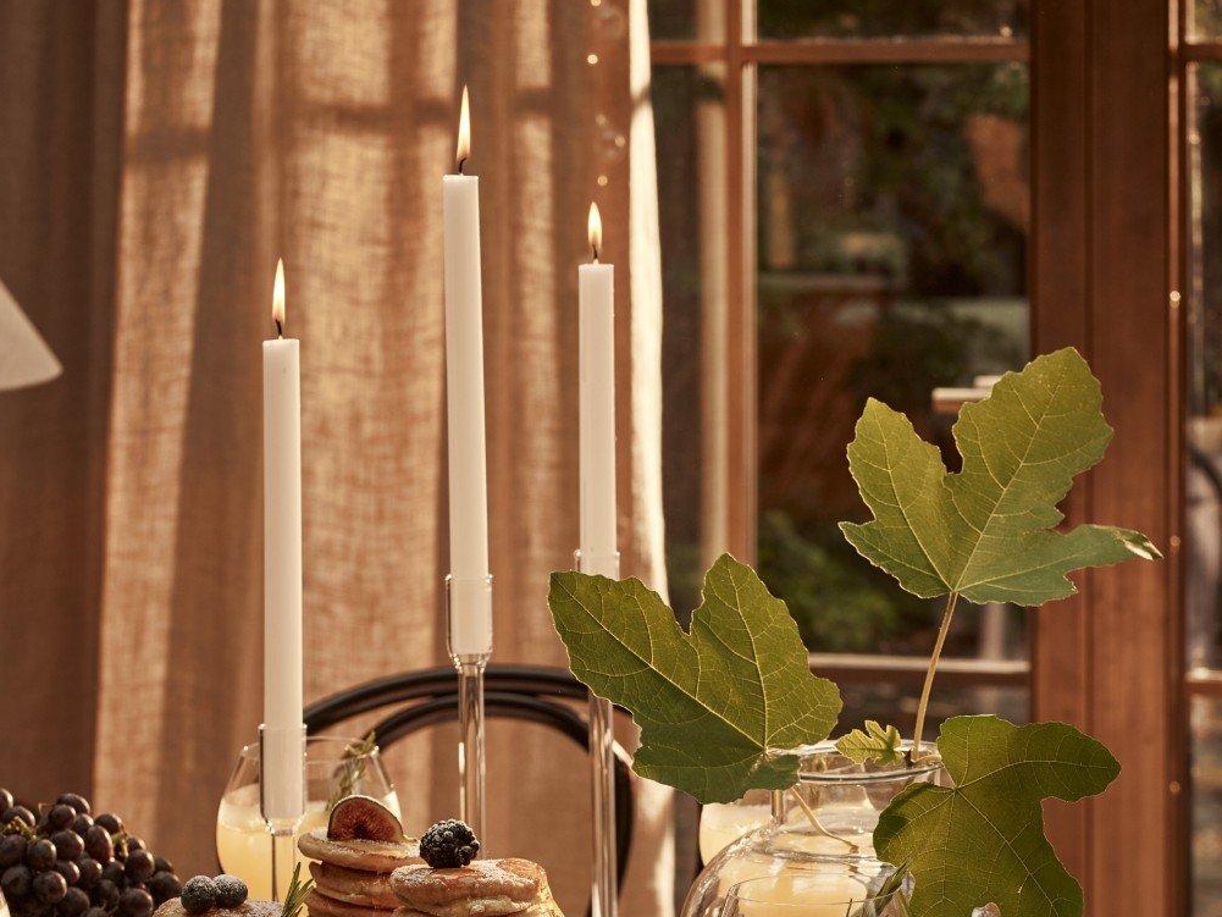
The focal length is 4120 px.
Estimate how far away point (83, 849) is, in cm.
211.8
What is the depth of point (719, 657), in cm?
186.1
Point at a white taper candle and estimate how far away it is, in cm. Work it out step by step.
Pixel: (281, 575)
Endpoints: (276, 264), (281, 819)
Span in the image = sqrt((281 - 276)^2 + (819 - 264)^2) = 555 px
True span: about 25.7 cm
Distance = focal length * true span / span in the image = 4120 * 25.7 / 555 = 190.8 cm
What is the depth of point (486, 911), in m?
1.861
